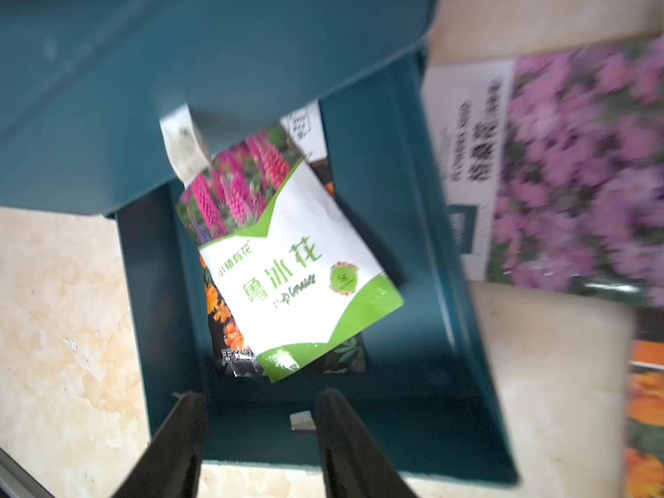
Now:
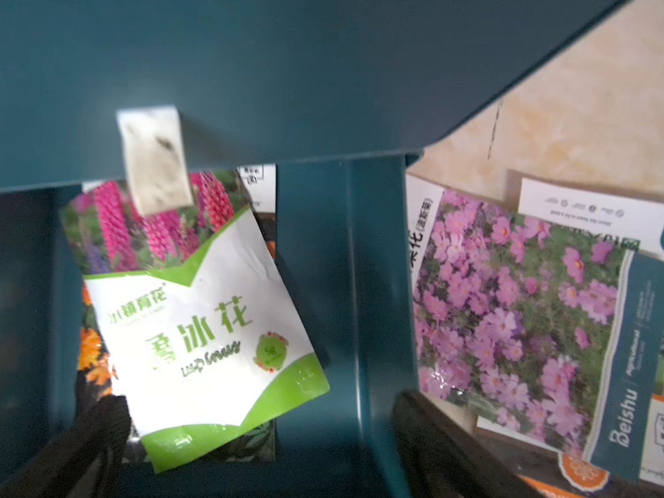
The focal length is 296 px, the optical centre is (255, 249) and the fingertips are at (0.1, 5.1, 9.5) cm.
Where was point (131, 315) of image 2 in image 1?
[231, 268]
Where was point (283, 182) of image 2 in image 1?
[329, 126]
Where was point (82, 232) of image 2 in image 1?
[190, 216]
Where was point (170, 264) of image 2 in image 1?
[249, 224]
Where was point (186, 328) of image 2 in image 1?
[270, 270]
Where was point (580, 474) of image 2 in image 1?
out of view
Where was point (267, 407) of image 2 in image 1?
[349, 325]
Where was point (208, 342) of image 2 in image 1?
[289, 278]
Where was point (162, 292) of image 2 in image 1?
[248, 247]
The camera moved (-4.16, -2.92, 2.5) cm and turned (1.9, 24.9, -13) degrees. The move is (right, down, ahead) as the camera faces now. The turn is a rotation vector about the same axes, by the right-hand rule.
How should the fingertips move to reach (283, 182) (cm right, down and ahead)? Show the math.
In image 1: (329, 126)
Lens distortion: small
Corrected for the turn = (329, 126) rotated by (-1.9, -24.9, 13) degrees = (223, 145)
Disparity in x = 223 − 283 = -60 px
Pixels from centre = 223 − 255 = -32 px
Depth = (focal length × move right − pixels from centre × move ahead) ÷ disparity = (296 × (-4.16) − (-32) × 2.5) ÷ (-60) = (-1231.36 − (-80)) ÷ (-60) = -1151.36 ÷ (-60) = 19.2 cm
Right of the camera ≈ 1.8 cm
Down from the camera ≈ -4.0 cm
Offset = (right, down, depth) − fingertips = (1.8, -4.0, 19.2) − (0.1, 5.1, 9.5) = (1.7, -9.1, 9.7) cm
Would closing now pinch that exact spot? no
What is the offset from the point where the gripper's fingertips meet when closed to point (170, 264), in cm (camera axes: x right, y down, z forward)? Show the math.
In image 1: (249, 224)
Lens distortion: small
Corrected for the turn = (249, 224) rotated by (-1.9, -24.9, 13) degrees = (117, 215)
Disparity in x = 117 − 170 = -53 px
Pixels from centre = 117 − 255 = -138 px
Depth = (focal length × move right − pixels from centre × move ahead) ÷ disparity = (296 × (-4.16) − (-138) × 2.5) ÷ (-53) = (-1231.36 − (-345)) ÷ (-53) = -886.36 ÷ (-53) = 16.7 cm
Right of the camera = (x − centre x) × depth ÷ focal length = (170 − 255) × 16.7 ÷ 296 = -4.8 cm
Down from the camera = (y − centre y) × depth ÷ focal length = (264 − 249) × 16.7 ÷ 296 = 0.8 cm
Offset = (right, down, depth) − fingertips = (-4.8, 0.8, 16.7) − (0.1, 5.1, 9.5) = (-4.9, -4.3, 7.2) cm
Would closing now pinch that exact spot? no
